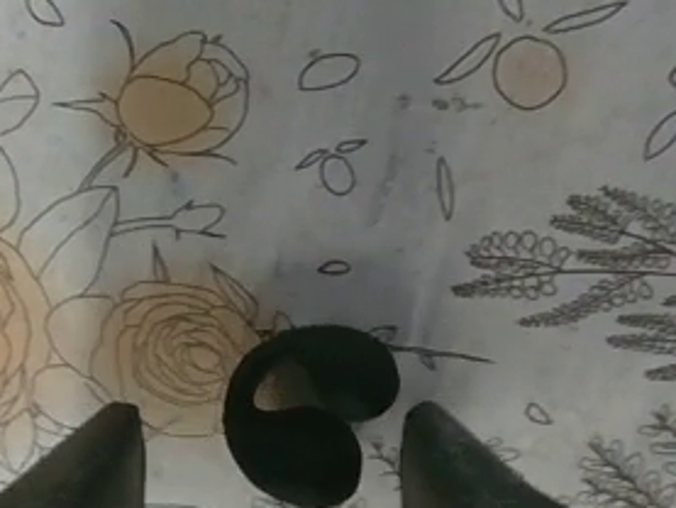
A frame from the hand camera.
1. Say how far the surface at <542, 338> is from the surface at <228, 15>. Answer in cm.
Roughly 6.1 cm
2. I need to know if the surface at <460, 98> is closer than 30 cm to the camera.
Yep
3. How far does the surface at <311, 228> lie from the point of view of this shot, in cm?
Roughly 14.8 cm
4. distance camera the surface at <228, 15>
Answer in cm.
Roughly 13.9 cm
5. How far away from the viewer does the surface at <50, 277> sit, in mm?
Roughly 156 mm
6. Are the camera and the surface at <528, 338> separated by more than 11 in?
Nope
